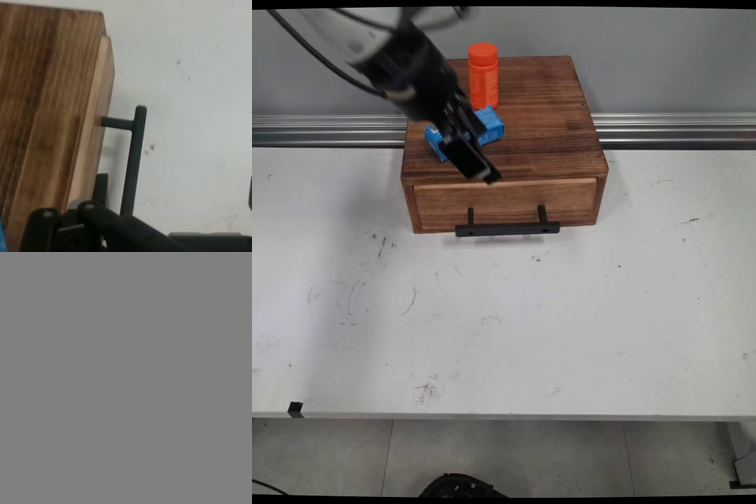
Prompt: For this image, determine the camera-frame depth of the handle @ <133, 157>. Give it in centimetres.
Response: 38.4 cm, roughly.

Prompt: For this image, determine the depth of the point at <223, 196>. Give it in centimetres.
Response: 43.6 cm, roughly.

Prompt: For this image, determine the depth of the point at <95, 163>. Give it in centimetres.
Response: 40.4 cm, roughly.

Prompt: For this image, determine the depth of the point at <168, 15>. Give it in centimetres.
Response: 52.2 cm, roughly.

